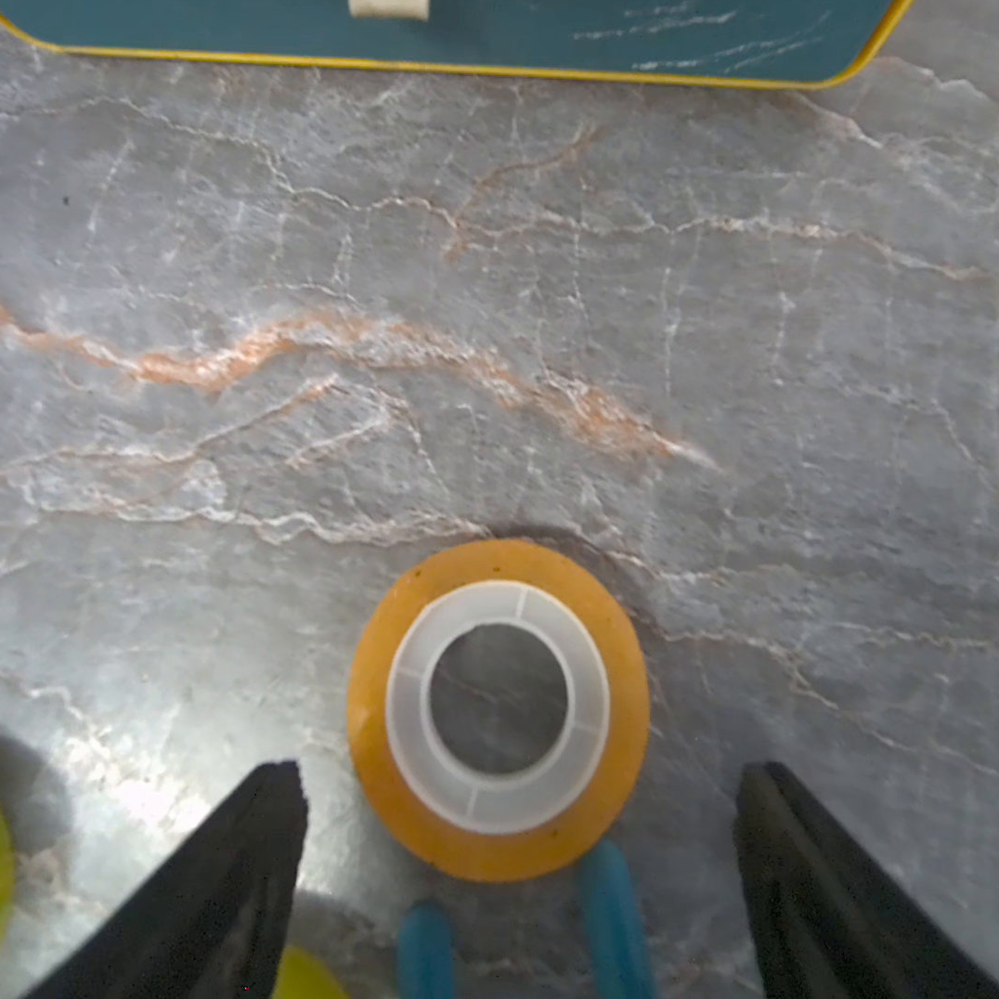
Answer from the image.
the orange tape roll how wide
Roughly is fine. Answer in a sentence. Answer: The orange tape roll has a width of 5 centimeters.
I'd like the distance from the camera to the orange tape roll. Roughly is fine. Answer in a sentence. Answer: The orange tape roll is at a depth of 11 centimeters.
